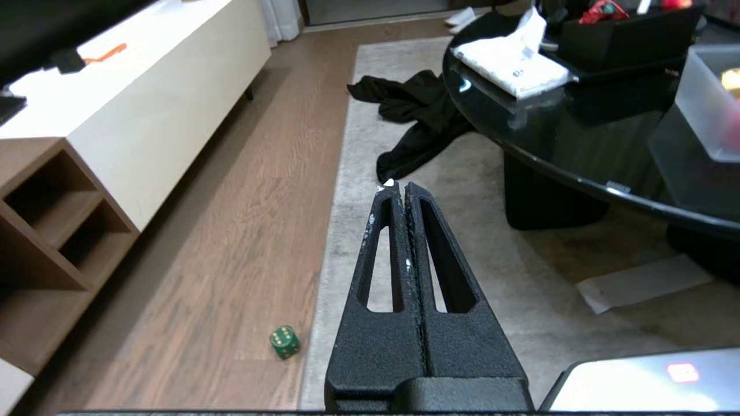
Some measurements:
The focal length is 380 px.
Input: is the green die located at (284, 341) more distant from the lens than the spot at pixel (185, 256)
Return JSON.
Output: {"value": false}
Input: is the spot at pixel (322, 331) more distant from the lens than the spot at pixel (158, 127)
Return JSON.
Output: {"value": false}
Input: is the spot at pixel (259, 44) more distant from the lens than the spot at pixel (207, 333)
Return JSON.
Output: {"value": true}
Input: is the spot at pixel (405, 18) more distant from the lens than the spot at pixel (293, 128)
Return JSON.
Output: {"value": true}
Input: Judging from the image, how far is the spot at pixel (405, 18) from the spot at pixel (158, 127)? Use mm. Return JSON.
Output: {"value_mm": 1681}
